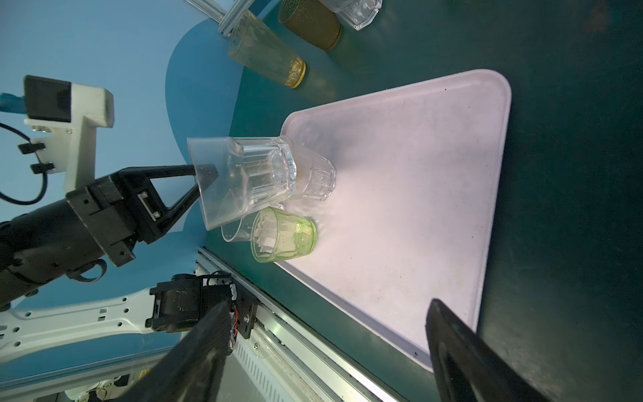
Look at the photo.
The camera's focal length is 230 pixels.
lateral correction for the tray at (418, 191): Right
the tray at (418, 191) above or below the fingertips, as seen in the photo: Above
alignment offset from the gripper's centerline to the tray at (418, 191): Right by 0.109 meters, then down by 0.033 meters
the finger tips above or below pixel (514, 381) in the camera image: Above
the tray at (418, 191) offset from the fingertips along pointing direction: 0.160 meters
